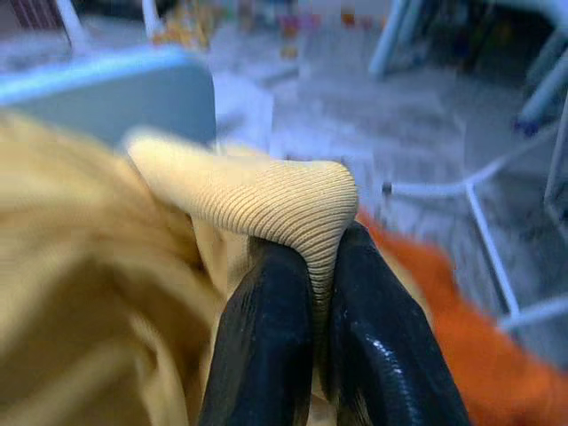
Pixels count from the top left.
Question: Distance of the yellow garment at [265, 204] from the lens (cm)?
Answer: around 7.3 cm

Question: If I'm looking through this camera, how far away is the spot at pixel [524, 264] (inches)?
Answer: around 38.6 in

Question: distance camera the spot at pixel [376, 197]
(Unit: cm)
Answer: around 105.7 cm

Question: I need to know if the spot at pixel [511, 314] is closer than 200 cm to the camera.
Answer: yes

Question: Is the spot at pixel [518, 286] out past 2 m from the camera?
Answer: no

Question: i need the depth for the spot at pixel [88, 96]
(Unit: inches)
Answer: around 12.0 in

